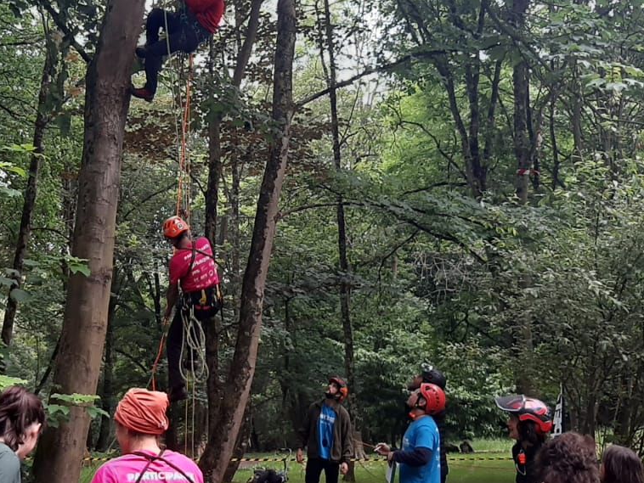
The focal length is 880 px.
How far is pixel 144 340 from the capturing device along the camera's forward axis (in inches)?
849

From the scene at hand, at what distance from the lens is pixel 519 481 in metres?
8.33

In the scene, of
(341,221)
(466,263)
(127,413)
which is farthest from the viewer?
(341,221)

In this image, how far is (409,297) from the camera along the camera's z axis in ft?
49.1

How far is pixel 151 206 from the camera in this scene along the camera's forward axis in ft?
68.0

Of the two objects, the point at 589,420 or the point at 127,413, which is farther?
the point at 589,420

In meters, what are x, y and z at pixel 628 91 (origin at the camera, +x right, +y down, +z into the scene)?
(3.98, -1.99, 12.38)

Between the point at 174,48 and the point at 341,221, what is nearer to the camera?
the point at 174,48

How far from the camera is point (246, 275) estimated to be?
10.4 m

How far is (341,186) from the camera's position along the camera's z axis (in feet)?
47.4

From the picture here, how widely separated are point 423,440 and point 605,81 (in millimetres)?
3960

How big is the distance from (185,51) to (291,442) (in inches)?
802

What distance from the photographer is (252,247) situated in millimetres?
10434

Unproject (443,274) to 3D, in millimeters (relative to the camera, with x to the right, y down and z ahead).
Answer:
(1634, 455, 12521)

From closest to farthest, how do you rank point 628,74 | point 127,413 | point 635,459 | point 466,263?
point 127,413 < point 635,459 < point 628,74 < point 466,263

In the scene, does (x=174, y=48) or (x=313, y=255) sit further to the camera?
(x=313, y=255)

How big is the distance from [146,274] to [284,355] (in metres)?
3.94

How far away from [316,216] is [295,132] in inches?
335

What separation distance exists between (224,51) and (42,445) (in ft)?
31.0

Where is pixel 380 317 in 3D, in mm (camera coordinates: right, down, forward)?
(1330, 1829, 21519)

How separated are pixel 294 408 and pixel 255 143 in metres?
11.5

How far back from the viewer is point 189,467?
3.63 meters

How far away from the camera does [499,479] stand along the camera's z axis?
19857mm
